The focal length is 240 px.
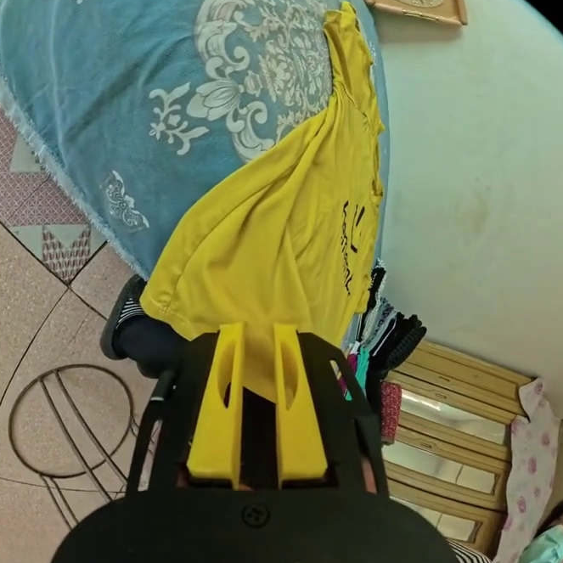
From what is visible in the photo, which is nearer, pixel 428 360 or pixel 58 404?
pixel 58 404

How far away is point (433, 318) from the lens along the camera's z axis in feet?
6.528

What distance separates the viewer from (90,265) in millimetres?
637

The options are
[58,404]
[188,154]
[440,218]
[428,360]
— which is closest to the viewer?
[188,154]

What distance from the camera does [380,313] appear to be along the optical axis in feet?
5.731

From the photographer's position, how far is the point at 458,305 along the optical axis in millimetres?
1740

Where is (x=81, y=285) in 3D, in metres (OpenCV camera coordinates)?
(-0.649, -0.022, 0.616)

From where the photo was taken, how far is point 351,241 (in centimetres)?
70.8

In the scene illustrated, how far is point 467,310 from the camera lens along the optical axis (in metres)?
1.716

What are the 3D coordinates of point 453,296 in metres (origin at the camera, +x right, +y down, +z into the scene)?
(1.425, 0.052, 1.718)

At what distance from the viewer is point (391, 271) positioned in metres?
1.868

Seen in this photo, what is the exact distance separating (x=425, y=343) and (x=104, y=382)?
105.72 inches

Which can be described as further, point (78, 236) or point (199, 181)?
point (78, 236)

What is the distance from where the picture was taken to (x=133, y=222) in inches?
13.83

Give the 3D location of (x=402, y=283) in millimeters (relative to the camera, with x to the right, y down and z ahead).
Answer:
(1011, -23, 1895)

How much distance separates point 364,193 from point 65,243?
3.191 feet

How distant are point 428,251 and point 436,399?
136.9cm

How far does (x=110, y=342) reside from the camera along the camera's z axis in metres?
0.645

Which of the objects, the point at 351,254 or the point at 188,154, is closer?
the point at 188,154

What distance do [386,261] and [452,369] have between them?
132.8 cm

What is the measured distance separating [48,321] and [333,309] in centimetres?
88.6

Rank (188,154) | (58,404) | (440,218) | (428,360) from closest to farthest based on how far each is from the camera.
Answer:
(188,154), (58,404), (440,218), (428,360)

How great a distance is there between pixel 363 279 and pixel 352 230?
40.3cm
